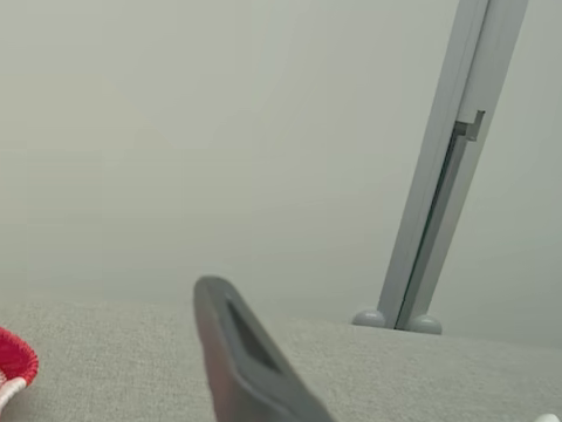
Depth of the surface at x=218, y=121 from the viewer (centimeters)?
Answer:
70.2 centimeters
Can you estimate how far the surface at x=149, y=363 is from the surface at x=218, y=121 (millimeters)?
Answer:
394 millimeters
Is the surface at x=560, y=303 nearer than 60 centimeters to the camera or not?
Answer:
no
